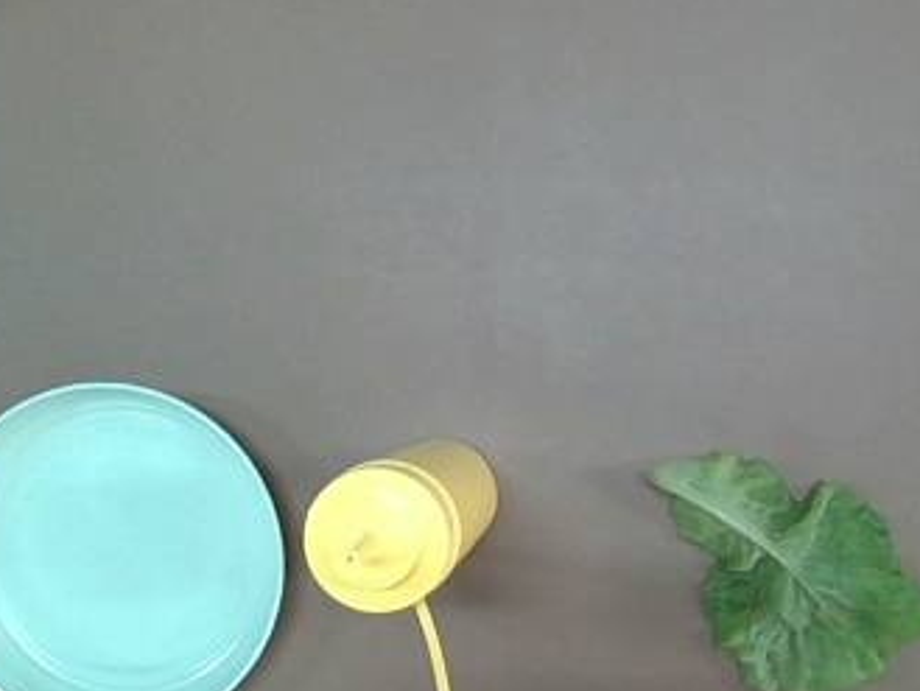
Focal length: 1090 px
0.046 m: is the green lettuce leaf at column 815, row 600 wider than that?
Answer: yep
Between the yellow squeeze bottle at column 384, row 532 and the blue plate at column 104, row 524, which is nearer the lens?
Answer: yellow squeeze bottle
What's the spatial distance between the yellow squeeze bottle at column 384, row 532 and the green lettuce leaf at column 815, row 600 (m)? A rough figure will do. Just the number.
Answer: 0.26
